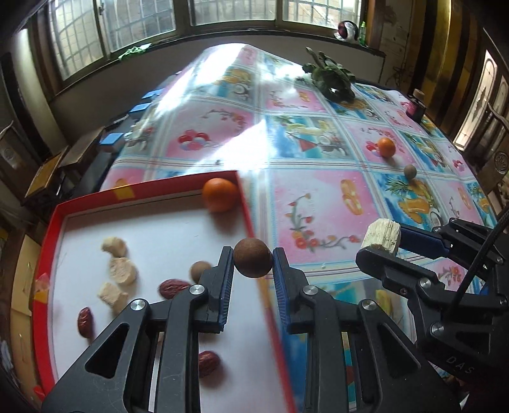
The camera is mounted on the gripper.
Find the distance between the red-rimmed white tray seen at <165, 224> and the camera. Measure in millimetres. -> Around 192 mm.
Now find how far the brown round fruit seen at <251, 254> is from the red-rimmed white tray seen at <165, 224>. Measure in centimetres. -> Around 12.4 cm.
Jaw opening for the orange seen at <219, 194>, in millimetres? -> Around 37 mm.
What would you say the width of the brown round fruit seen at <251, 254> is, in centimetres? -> Around 2.3 cm.
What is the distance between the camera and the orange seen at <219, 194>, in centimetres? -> Around 18.5 cm.
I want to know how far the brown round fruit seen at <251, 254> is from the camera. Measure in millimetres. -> Around 109 mm.
